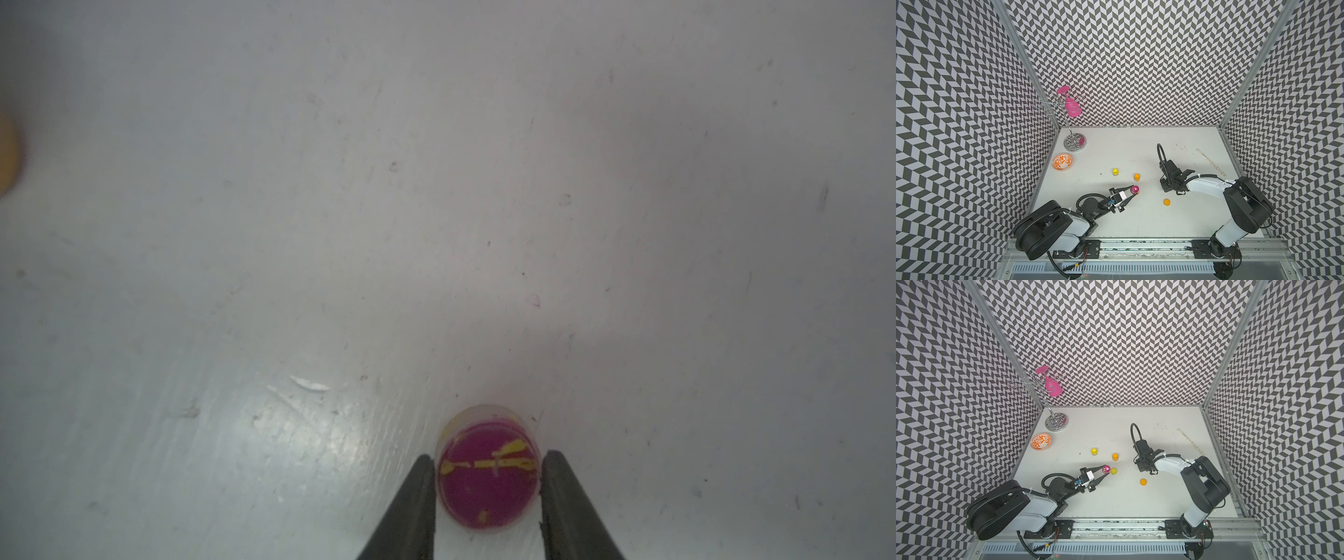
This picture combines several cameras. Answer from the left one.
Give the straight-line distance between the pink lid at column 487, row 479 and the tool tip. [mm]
13mm

